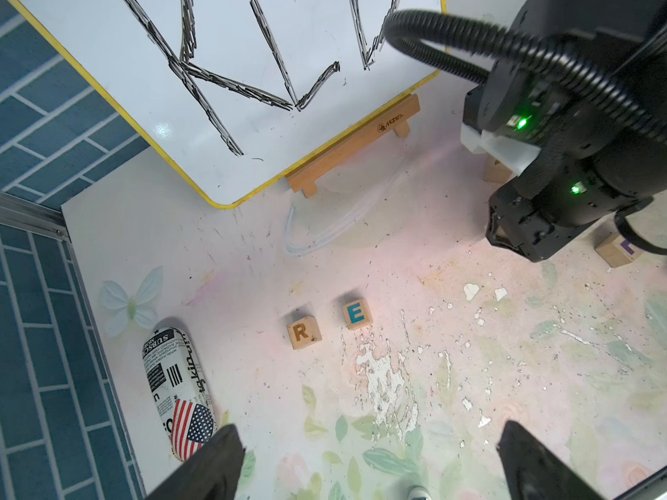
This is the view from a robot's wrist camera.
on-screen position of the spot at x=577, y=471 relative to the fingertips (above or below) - Below
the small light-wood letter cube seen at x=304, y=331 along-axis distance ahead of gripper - 21.0 cm
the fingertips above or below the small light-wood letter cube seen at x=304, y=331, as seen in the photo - Below
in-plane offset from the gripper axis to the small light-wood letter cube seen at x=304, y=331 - Left: 7.9 cm, then down: 13.2 cm
